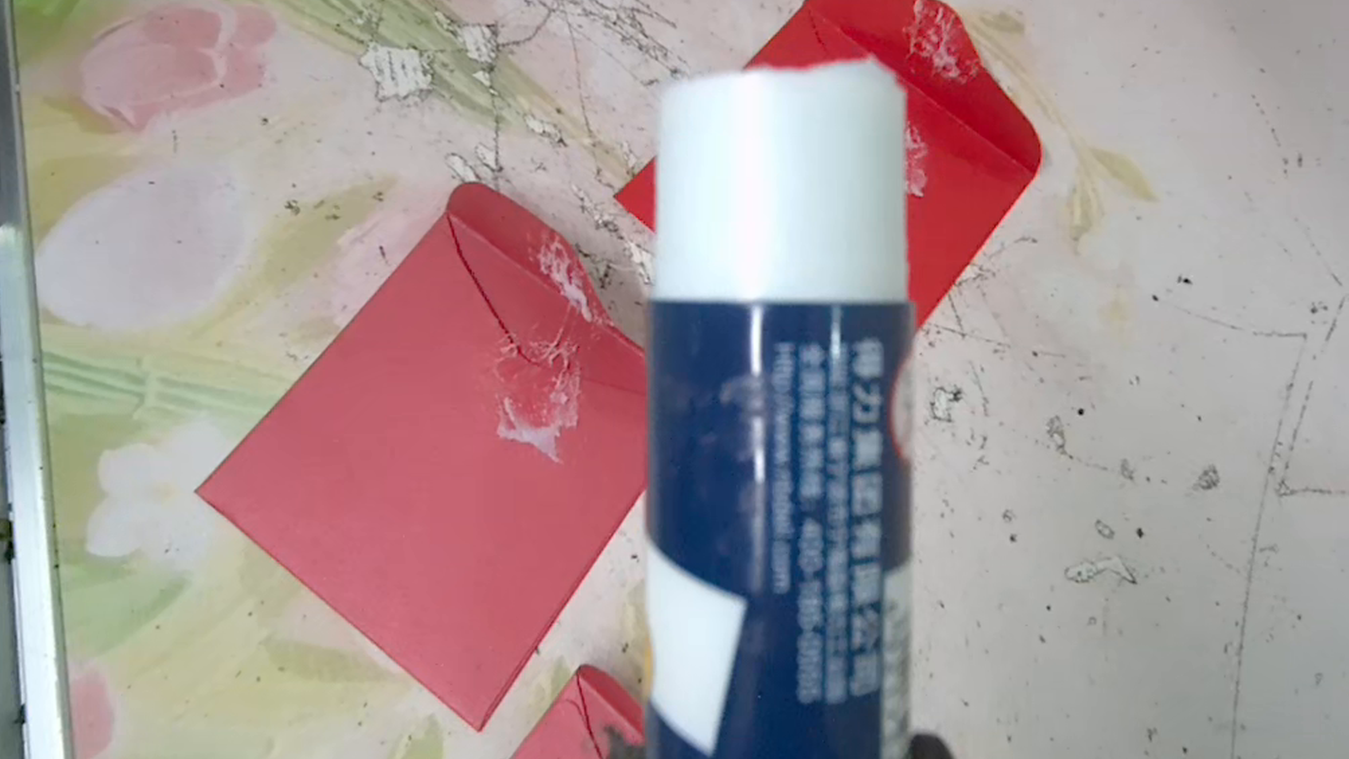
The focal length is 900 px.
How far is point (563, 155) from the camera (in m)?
0.33
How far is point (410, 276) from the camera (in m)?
0.30
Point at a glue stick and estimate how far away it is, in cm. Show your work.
Position in the image: (778, 316)
Endpoints: (648, 581), (909, 583)
Apparent size = √((909 − 648)² + (583 − 581)²) = 261 px
Actual size ≈ 2.2 cm
Distance from the camera = focal length × actual size / apparent size = 900 × 2.2 / 261 = 7.6 cm
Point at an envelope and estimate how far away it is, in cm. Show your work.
Position in the image: (438, 478)
Endpoints: (342, 333), (598, 552)
Apparent size = √((598 − 342)² + (552 − 333)²) = 337 px
Actual size ≈ 10.7 cm
Distance from the camera = focal length × actual size / apparent size = 900 × 10.7 / 337 = 28.6 cm
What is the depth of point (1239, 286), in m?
0.32
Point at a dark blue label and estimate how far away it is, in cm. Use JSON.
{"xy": [778, 411], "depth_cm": 7.3}
